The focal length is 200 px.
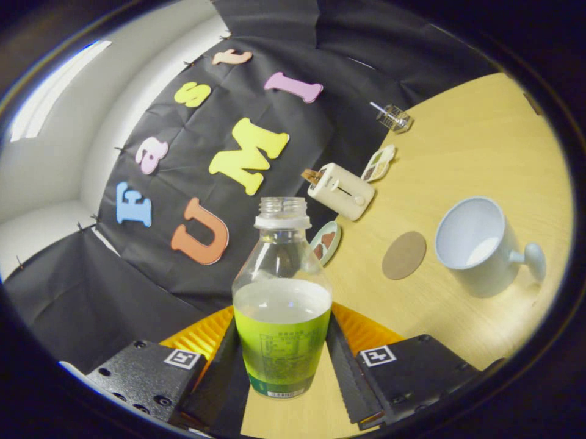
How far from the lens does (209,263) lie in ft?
2.870

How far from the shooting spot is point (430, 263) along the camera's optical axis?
0.789 ft

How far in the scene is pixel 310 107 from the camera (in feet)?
2.514

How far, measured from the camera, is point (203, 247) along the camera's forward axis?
34.19 inches

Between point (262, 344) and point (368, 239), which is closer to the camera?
point (262, 344)

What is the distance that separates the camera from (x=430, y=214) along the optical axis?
0.996ft

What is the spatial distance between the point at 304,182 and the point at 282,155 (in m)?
0.168

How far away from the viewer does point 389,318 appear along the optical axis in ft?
0.758

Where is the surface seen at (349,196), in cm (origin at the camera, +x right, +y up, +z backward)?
(15.9, 7.6, -53.6)

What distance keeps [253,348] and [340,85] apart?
1.107 meters

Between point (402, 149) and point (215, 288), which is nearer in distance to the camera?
point (402, 149)

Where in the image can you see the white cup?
[478, 246]

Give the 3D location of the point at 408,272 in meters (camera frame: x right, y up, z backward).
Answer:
(0.190, -0.098, -0.269)

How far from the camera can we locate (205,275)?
0.886m

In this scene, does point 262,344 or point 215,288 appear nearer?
point 262,344

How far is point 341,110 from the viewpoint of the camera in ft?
2.503

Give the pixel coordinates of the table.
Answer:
(473, 146)

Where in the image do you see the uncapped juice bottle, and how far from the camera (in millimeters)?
(282, 305), 91 millimeters

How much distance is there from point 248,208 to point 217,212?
151 millimetres

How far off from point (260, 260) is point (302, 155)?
2.574 feet
